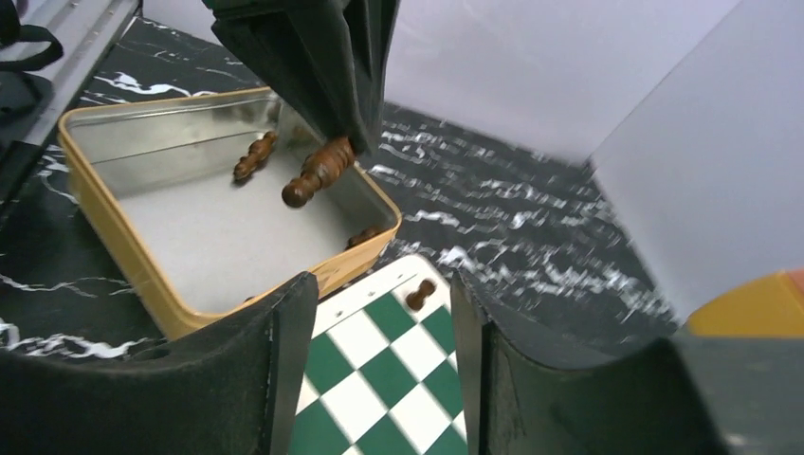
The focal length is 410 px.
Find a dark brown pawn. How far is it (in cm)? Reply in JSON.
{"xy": [325, 165], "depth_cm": 17.7}
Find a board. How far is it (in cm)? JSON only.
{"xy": [380, 405], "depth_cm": 29.3}
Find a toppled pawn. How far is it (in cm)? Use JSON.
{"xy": [414, 299], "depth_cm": 35.4}
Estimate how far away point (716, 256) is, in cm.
54.4
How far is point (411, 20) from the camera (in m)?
0.54
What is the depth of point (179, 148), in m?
0.35
